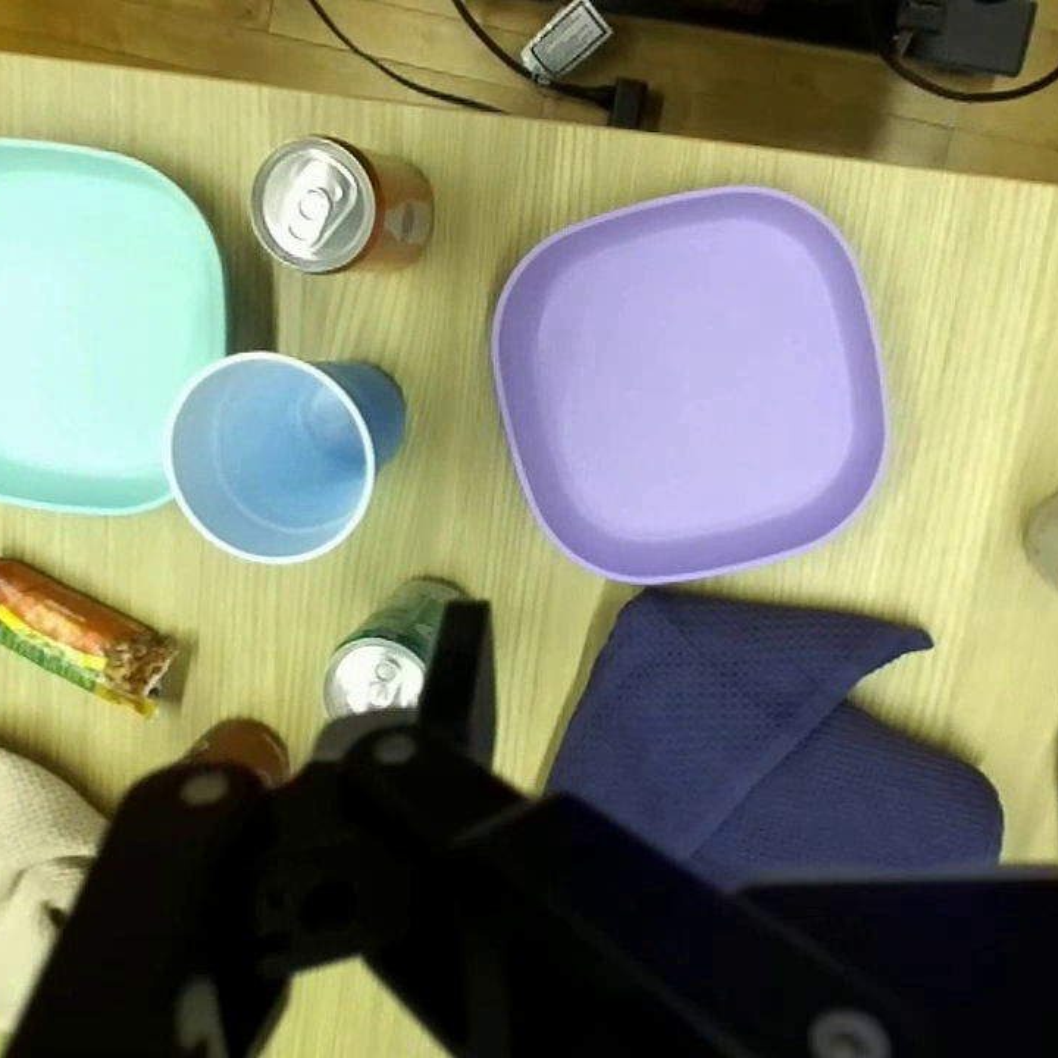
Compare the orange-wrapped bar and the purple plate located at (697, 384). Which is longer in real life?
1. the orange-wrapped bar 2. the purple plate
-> 2.
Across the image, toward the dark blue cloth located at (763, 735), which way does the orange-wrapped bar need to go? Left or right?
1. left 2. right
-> 2.
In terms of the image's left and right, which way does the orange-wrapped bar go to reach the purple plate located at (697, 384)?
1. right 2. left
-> 1.
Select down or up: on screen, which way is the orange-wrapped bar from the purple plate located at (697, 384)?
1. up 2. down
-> 2.
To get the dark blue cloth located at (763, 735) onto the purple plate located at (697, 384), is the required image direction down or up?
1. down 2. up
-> 2.
